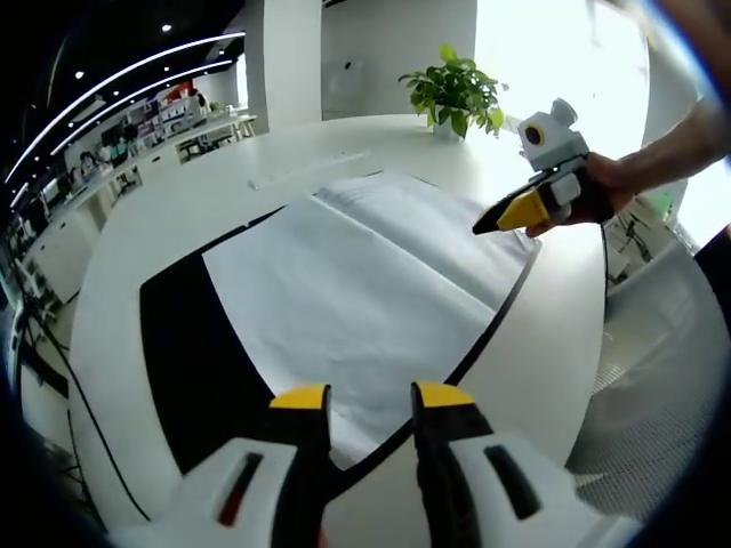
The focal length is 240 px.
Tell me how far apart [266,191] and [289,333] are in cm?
30.5

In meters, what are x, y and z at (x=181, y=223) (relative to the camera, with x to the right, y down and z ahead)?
(-0.331, -0.090, 0.324)

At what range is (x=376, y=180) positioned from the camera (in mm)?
389

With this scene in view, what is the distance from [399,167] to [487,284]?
0.347 metres

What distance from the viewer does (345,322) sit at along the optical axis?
196 millimetres

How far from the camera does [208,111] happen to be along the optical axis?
2.816 meters

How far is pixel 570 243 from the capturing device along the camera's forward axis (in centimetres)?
30.4

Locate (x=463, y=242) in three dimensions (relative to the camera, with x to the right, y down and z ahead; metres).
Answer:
(0.112, -0.037, 0.267)

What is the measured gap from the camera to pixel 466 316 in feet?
0.646

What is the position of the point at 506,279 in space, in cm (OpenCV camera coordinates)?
(14.8, 0.5, 22.8)

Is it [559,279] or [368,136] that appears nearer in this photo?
[559,279]

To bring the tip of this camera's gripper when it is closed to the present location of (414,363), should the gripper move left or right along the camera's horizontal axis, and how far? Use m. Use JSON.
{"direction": "right", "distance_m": 0.031}

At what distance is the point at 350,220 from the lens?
0.291 m

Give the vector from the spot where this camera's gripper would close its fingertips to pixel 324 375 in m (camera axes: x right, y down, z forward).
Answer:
(-0.035, 0.015, 0.048)

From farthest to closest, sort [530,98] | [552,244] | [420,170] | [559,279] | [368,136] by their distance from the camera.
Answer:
[530,98]
[368,136]
[420,170]
[552,244]
[559,279]

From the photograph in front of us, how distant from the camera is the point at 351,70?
7.605ft

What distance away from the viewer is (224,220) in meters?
0.318

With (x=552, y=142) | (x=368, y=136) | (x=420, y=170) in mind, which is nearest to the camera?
(x=552, y=142)

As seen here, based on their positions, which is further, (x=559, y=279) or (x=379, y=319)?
(x=559, y=279)

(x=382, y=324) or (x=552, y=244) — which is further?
(x=552, y=244)

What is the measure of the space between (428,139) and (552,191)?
67.0 centimetres

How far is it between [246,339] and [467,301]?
0.199m

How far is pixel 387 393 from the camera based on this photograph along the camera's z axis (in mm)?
154

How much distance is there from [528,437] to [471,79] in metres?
0.943

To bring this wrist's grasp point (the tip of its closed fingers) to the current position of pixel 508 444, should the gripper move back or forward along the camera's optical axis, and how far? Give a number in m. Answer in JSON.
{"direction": "back", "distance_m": 0.065}

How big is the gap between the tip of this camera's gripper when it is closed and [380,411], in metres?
0.045

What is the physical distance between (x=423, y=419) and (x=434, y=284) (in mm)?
157
